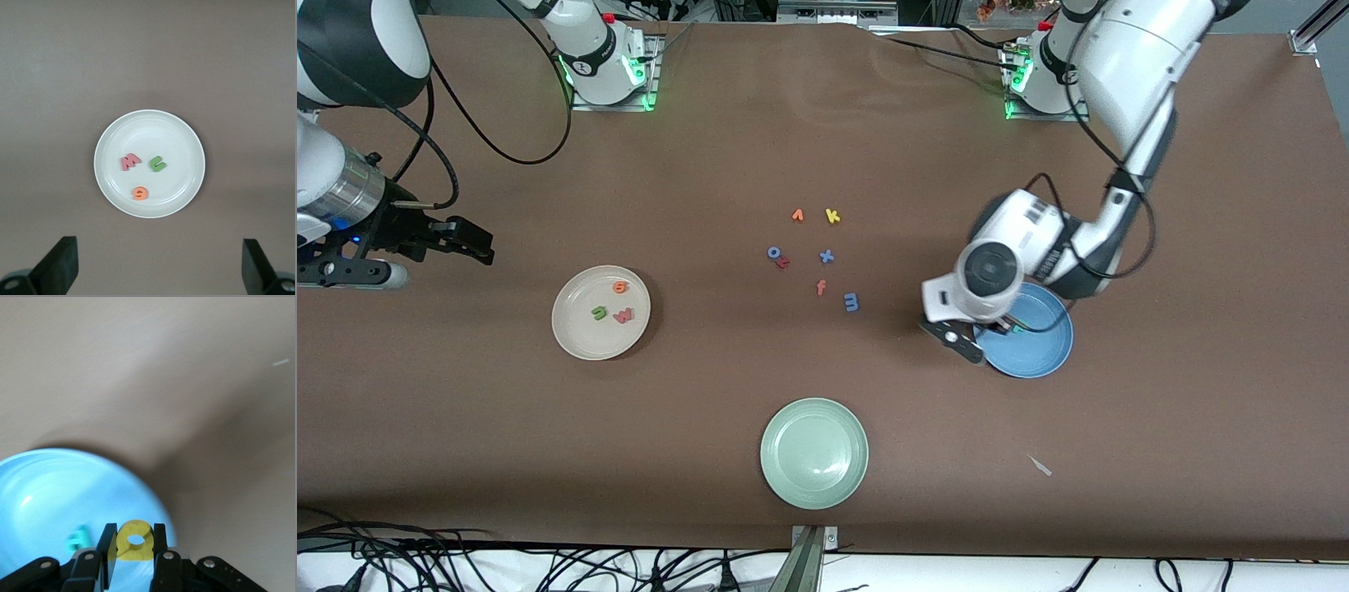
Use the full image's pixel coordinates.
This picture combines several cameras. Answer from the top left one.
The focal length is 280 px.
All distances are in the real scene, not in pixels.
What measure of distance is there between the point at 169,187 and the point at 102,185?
122mm

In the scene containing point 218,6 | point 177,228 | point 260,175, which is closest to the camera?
point 218,6

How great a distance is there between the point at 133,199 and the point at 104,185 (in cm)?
5.9

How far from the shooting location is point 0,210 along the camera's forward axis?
1.897 feet

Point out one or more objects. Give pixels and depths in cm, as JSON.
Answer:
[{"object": "beige plate", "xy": [110, 185], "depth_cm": 53.2}]

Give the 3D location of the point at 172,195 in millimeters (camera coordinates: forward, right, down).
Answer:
(527, 48, 91)

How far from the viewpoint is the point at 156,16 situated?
487 millimetres

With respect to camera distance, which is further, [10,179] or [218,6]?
[10,179]

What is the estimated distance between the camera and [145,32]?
494 millimetres

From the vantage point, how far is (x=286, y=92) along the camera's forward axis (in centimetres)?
48.0

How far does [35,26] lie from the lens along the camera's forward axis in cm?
51.5

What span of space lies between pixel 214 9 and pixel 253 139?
0.242m

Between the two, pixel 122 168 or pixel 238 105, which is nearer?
pixel 238 105

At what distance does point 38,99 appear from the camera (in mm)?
535

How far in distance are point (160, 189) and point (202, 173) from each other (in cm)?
8.4

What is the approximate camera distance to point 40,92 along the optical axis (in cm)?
53.2

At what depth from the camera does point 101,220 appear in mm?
558

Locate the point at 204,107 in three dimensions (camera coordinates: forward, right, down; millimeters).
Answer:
(502, 105, -73)
